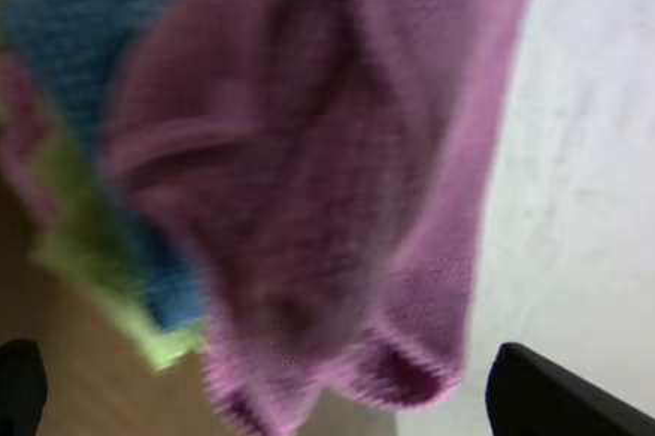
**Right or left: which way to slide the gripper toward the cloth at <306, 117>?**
right

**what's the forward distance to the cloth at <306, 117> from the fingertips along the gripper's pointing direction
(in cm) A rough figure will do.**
3 cm

